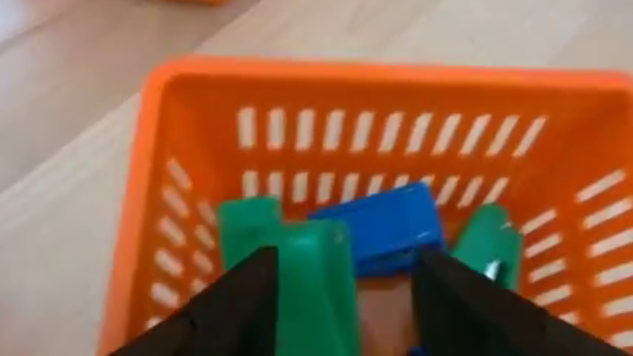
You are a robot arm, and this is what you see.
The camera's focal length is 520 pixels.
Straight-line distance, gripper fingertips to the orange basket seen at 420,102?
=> The gap is 4.2 cm.
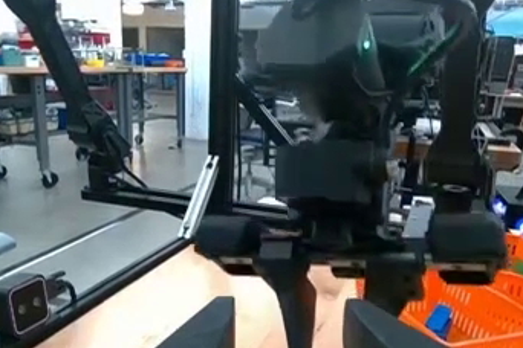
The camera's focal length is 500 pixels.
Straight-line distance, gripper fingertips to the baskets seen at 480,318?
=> The gap is 43.6 cm.
